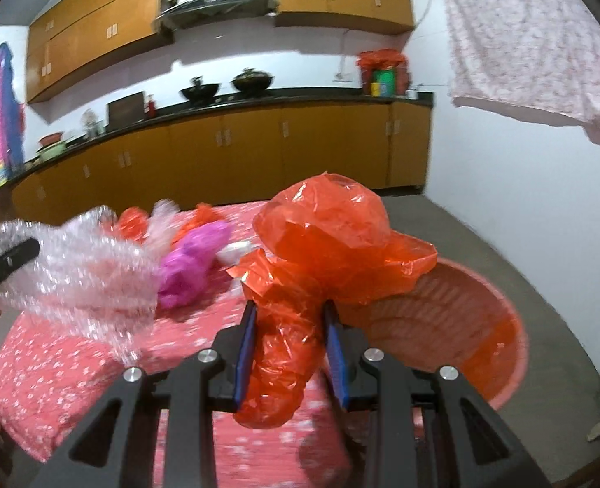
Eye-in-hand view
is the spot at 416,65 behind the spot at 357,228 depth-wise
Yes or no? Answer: Yes
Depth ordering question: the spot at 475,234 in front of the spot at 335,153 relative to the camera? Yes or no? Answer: Yes
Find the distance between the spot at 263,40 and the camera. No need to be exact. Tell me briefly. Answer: Somewhere near 1.6 meters.
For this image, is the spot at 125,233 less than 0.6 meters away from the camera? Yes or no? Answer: Yes
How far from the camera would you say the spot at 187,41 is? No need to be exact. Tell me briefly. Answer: 1.5 meters, roughly.
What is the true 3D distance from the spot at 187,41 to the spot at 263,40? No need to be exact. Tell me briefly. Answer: It's about 0.7 meters.
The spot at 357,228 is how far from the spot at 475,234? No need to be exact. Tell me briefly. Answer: Roughly 1.7 meters in a straight line.
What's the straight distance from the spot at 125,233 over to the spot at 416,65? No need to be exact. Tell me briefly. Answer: Estimated: 2.3 meters.
